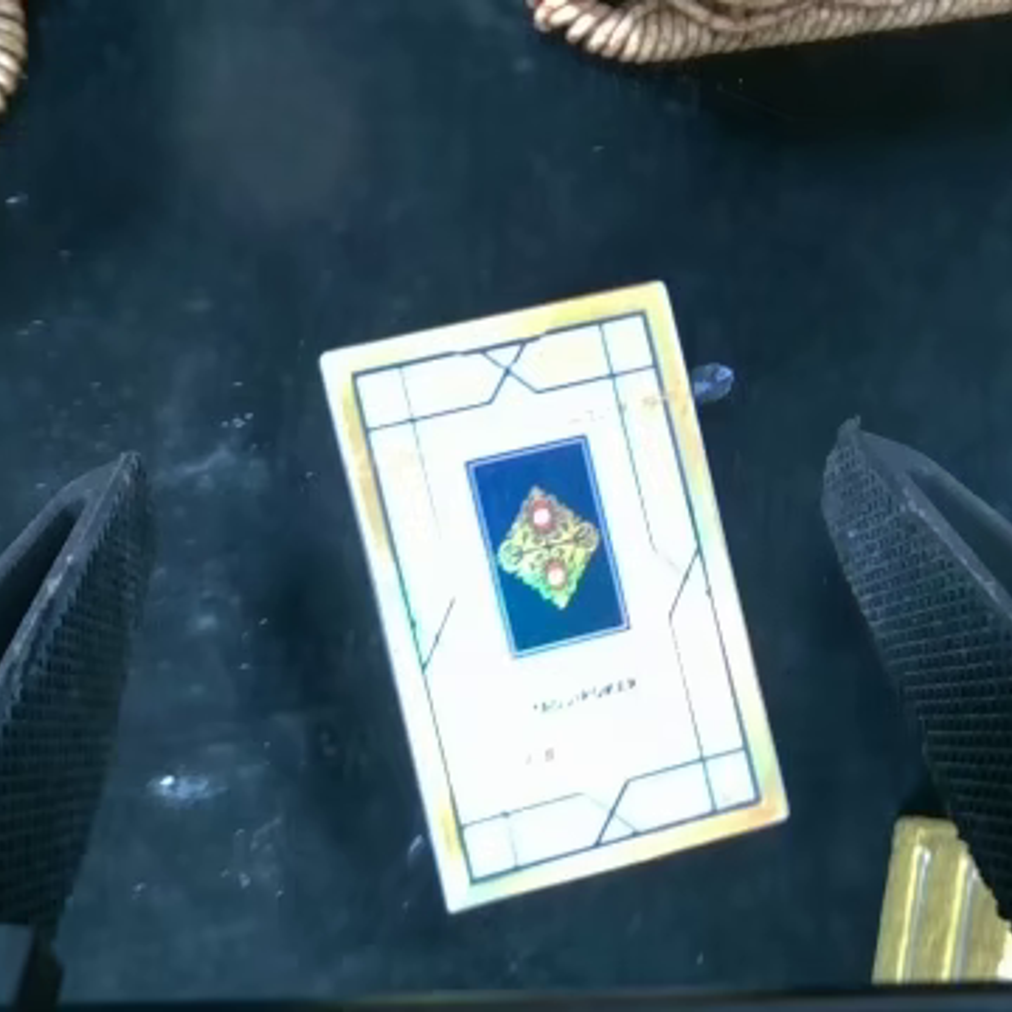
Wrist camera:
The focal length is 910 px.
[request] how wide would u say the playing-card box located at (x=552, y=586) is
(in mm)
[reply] 62 millimetres.
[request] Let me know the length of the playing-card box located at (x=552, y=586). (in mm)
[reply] 97 millimetres.
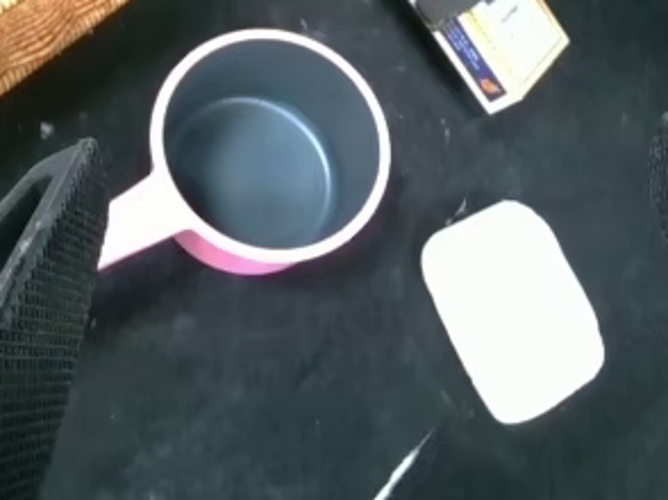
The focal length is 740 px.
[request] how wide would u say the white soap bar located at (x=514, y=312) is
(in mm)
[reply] 62 millimetres.
